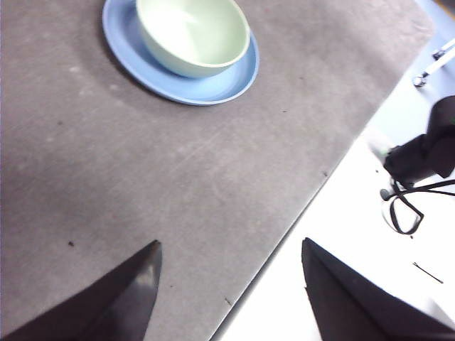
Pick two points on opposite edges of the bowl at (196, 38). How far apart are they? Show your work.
True span ≈ 13.1 cm
Edges: (143, 39), (249, 39)
Span in the image = 249 − 143 = 106 px
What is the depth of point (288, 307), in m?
0.35
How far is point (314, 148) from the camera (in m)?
0.46
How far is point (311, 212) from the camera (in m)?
0.42
